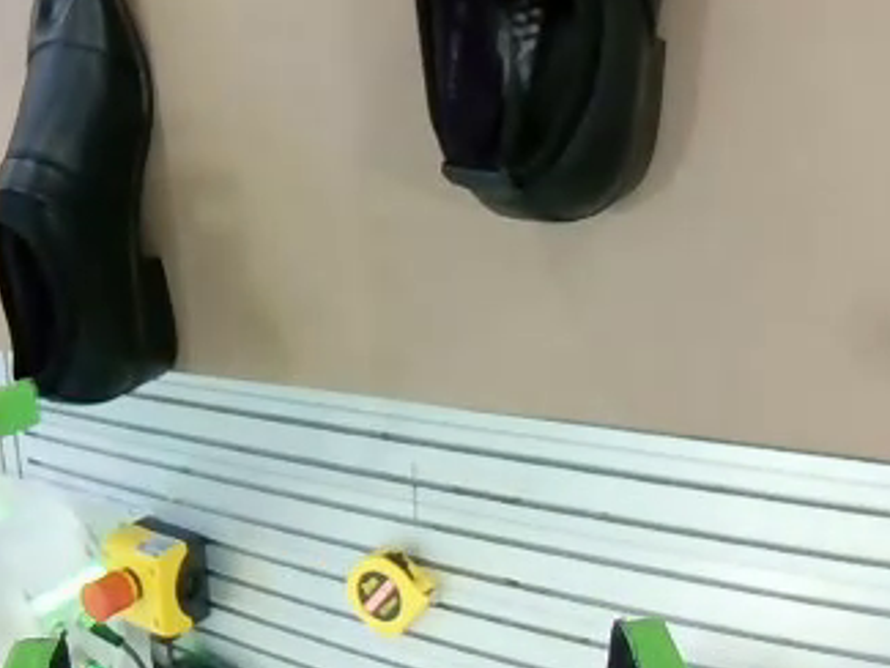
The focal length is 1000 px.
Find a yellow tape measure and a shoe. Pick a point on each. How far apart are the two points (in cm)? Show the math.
Yellow tape measure: at (390, 587), depth ≈ 69.7 cm
Shoe: at (80, 286), depth ≈ 52.7 cm
Gap in the image plane ≈ 26.9 cm
Depth gap = 69.7 - 52.7 = 17.0 cm
Distance = √(gap in the image plane² + depth gap²) = √(26.9² + 17.0²) = 31.8 cm
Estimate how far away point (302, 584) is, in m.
0.781
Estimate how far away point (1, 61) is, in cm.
64.9
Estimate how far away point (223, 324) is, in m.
0.572
